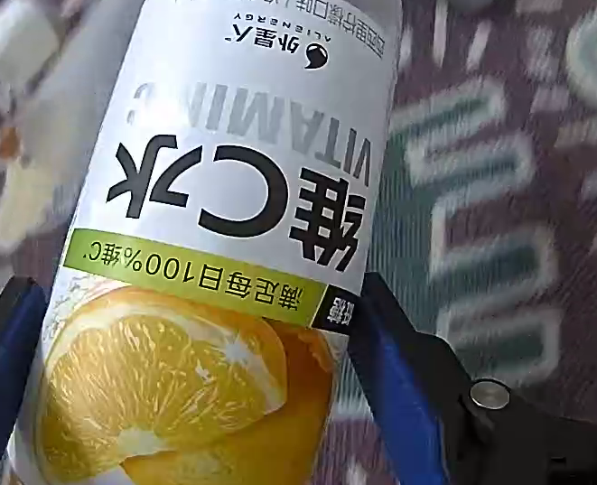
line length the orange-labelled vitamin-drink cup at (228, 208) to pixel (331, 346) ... 3.1cm
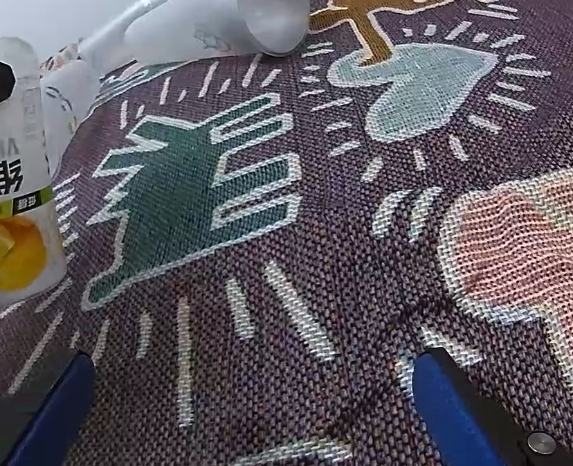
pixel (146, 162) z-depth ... 28.1cm
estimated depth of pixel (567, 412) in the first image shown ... 17.6cm
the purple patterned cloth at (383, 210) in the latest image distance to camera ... 17.3cm
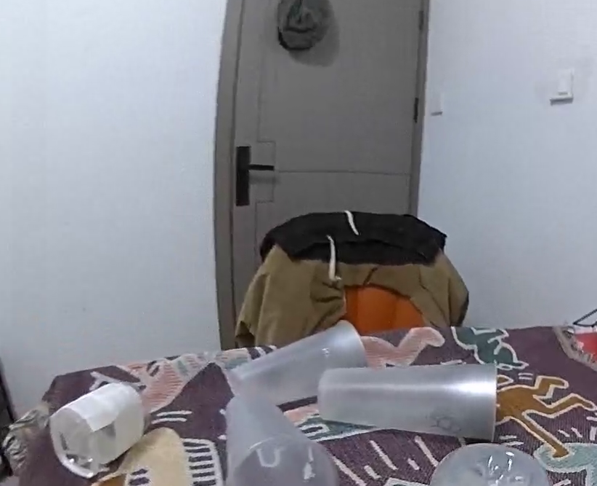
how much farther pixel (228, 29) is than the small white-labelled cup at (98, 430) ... 131.4cm
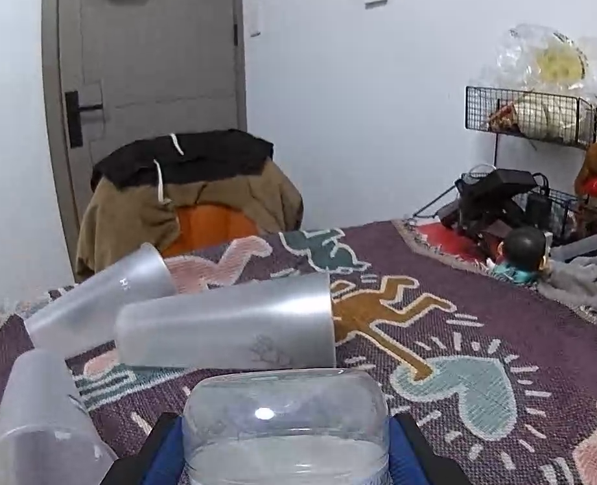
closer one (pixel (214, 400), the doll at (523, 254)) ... Pixel (214, 400)
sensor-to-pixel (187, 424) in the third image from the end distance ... 14.8cm
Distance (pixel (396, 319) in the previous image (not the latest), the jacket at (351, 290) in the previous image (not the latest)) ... 14.6cm
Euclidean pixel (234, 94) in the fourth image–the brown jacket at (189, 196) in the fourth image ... 91.3cm
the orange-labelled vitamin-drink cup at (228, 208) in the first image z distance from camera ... 8.7cm
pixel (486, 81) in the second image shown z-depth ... 21.6cm
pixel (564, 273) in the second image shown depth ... 13.2cm
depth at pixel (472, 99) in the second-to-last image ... 157.9cm
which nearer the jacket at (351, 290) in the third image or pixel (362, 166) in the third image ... The jacket at (351, 290) in the third image
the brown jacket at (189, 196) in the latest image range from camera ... 105.1cm
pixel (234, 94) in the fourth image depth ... 176.3cm
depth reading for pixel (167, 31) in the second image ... 35.0cm
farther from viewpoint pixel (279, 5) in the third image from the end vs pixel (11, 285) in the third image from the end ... Pixel (279, 5) in the third image from the end
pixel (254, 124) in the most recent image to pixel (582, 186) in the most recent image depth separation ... 115.0cm
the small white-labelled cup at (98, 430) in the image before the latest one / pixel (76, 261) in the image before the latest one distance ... 147.6cm
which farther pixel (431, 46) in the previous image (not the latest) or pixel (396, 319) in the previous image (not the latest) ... Pixel (431, 46) in the previous image (not the latest)
